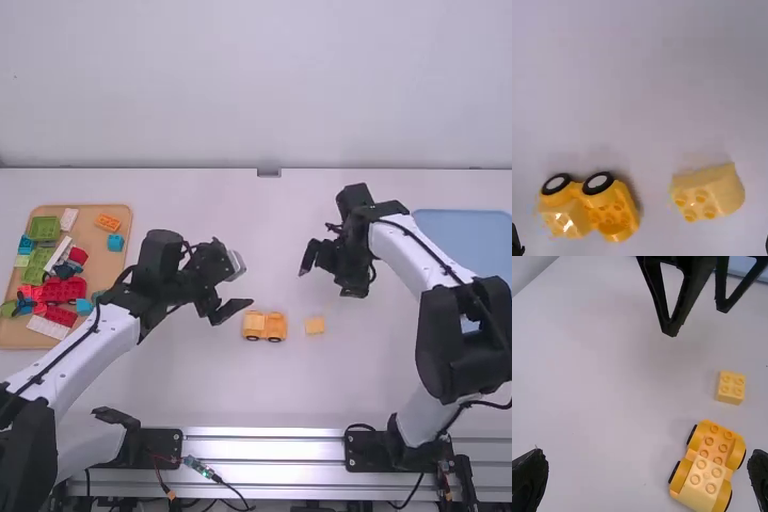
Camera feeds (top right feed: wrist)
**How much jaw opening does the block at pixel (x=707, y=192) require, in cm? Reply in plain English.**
The block at pixel (x=707, y=192) is approximately 5.2 cm in width.

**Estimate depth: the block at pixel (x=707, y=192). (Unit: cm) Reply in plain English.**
Relative to the camera, the block at pixel (x=707, y=192) sits at a depth of 17.7 cm.

